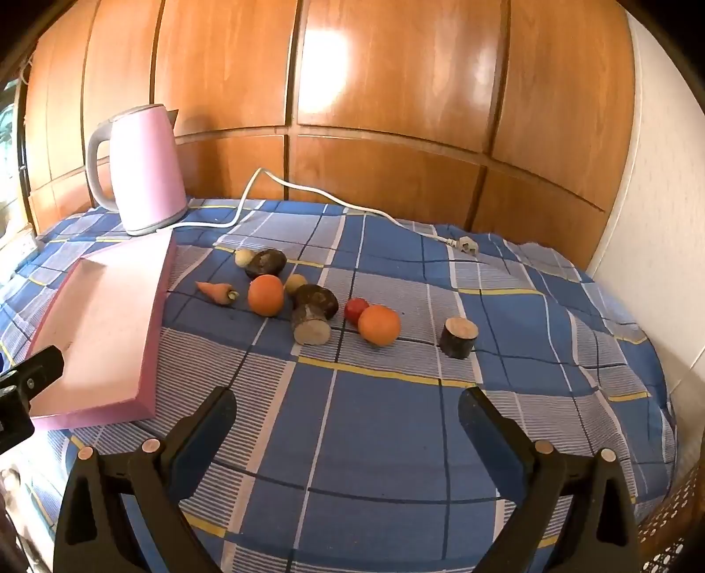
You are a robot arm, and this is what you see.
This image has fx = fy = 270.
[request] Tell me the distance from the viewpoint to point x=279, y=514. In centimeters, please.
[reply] around 12.3 centimeters
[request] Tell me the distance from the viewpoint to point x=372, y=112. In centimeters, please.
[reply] around 39.5 centimeters
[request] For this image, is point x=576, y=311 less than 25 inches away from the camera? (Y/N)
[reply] Y
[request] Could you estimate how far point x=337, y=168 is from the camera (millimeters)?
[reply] around 475 millimeters
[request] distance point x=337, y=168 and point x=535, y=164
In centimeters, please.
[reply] around 40.7 centimeters
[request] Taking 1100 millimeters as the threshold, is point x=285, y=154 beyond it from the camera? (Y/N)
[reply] N
